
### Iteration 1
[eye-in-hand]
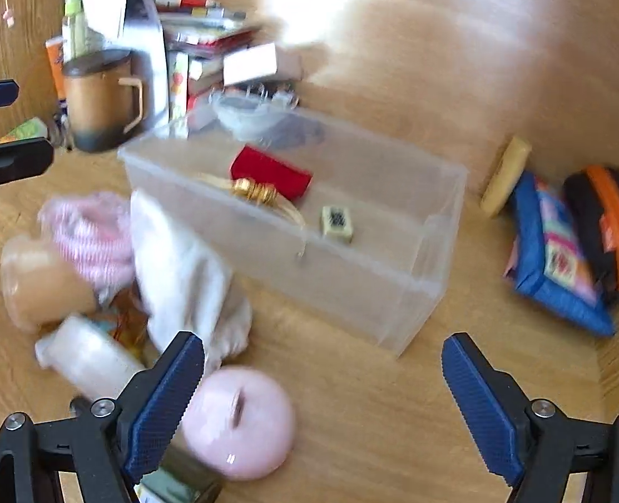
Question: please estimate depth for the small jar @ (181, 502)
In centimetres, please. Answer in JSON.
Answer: {"answer_cm": 11.5}

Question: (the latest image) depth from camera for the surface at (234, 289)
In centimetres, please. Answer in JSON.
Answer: {"answer_cm": 20.3}


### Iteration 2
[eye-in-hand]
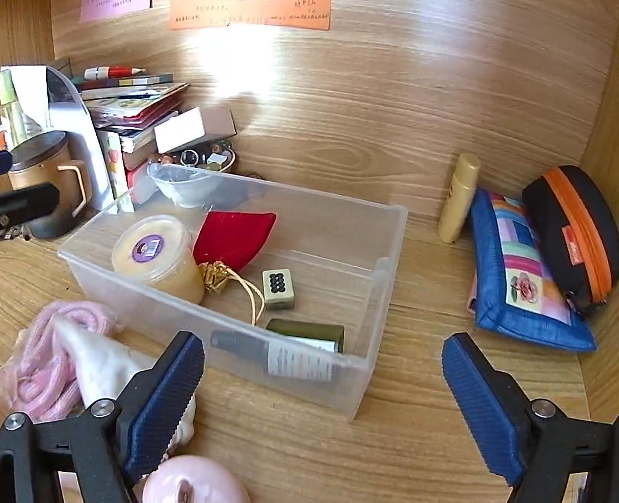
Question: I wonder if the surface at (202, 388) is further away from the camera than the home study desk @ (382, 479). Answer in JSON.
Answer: {"answer": true}

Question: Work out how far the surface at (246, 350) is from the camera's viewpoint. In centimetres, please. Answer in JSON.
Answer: {"answer_cm": 20.1}

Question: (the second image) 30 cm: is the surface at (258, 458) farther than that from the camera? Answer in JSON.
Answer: {"answer": false}

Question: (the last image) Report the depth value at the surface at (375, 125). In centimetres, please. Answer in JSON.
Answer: {"answer_cm": 36.9}

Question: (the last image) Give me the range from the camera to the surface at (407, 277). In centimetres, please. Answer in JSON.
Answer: {"answer_cm": 33.5}

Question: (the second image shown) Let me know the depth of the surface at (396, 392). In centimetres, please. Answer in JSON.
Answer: {"answer_cm": 23.7}

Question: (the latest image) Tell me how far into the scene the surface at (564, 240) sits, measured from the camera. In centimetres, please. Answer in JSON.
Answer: {"answer_cm": 22.9}

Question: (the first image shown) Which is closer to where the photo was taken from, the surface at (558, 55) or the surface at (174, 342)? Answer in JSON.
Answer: {"answer": "surface at (174, 342)"}

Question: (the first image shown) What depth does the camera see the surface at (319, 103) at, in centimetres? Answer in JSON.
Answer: {"answer_cm": 42.2}

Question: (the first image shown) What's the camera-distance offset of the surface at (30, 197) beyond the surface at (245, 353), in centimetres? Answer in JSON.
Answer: {"answer_cm": 6.8}

